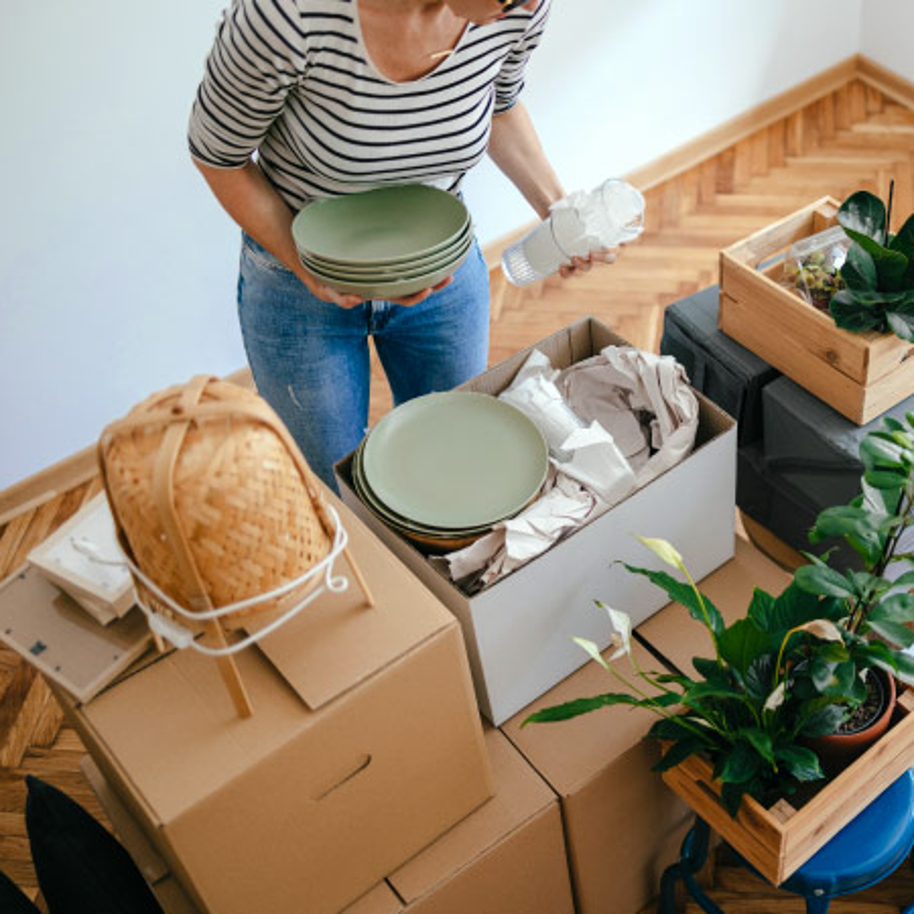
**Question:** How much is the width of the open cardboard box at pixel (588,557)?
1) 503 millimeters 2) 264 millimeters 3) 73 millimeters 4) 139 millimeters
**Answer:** 1)

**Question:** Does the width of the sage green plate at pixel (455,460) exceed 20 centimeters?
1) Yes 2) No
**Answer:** 1)

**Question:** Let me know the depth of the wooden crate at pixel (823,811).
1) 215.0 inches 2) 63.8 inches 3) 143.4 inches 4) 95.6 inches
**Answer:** 4)

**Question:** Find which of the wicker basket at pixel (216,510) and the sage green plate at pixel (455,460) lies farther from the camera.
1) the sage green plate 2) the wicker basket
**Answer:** 1)

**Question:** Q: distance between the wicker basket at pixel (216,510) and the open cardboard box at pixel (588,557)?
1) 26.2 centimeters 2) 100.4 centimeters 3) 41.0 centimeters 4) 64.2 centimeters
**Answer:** 4)

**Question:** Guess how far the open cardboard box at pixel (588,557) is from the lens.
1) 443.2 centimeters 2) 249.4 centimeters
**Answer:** 2)

